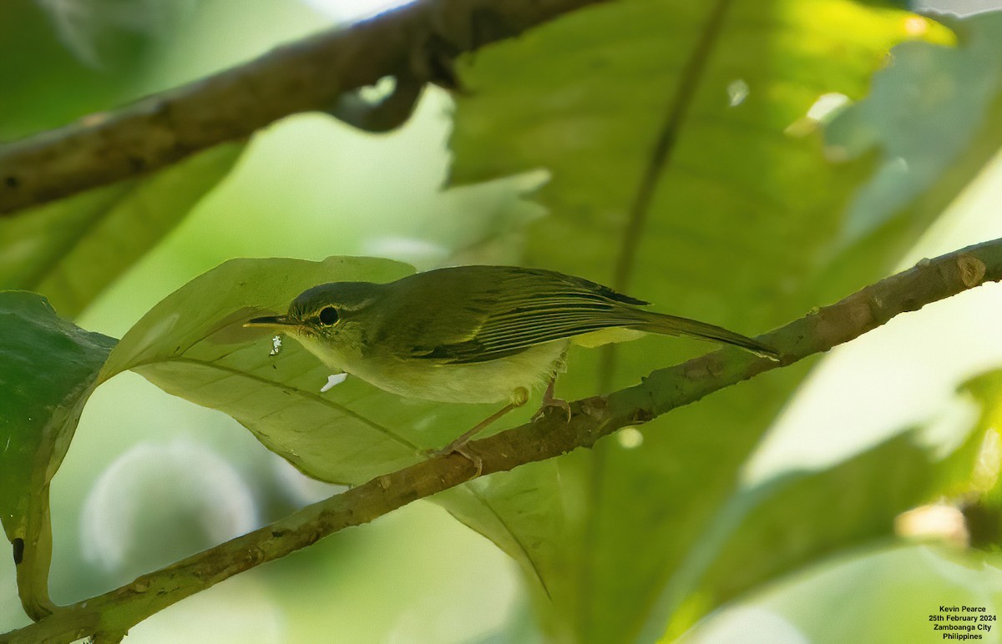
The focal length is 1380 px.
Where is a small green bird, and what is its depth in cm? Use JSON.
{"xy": [473, 330], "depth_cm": 29.7}
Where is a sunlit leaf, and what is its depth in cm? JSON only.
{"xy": [286, 378], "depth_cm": 29.1}
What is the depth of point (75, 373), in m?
0.255
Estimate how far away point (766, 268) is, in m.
0.327
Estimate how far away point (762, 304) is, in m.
0.323
